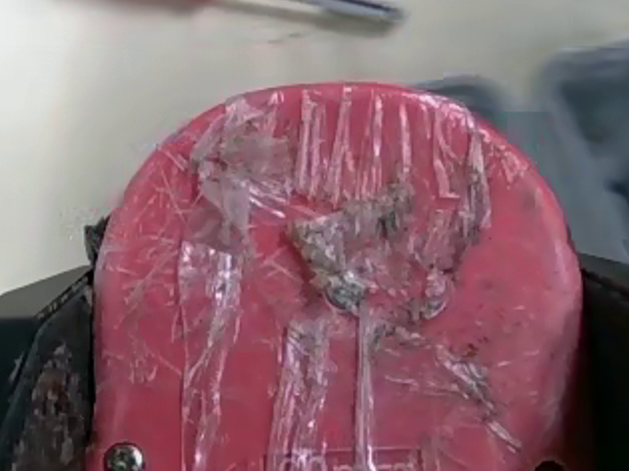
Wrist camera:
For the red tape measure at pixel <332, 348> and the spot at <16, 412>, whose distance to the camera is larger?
the red tape measure at pixel <332, 348>
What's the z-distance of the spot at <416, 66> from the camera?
~29.5 centimetres
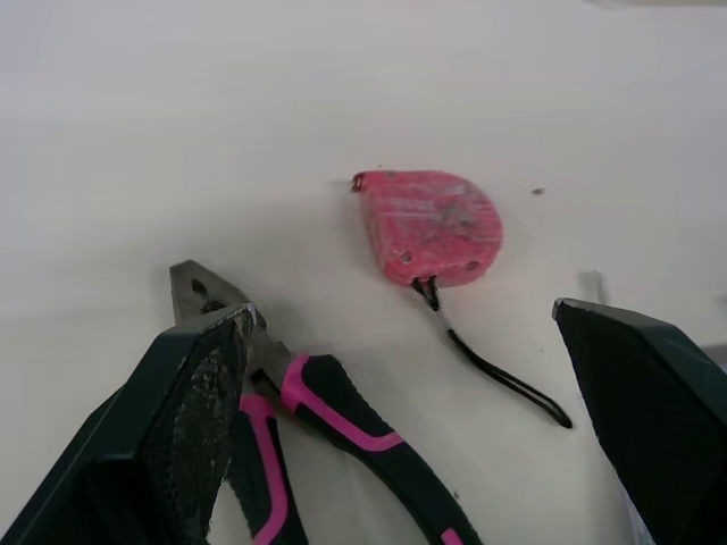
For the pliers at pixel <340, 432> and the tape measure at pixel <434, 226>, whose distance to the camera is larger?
the tape measure
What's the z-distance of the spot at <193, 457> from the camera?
~6.8 centimetres
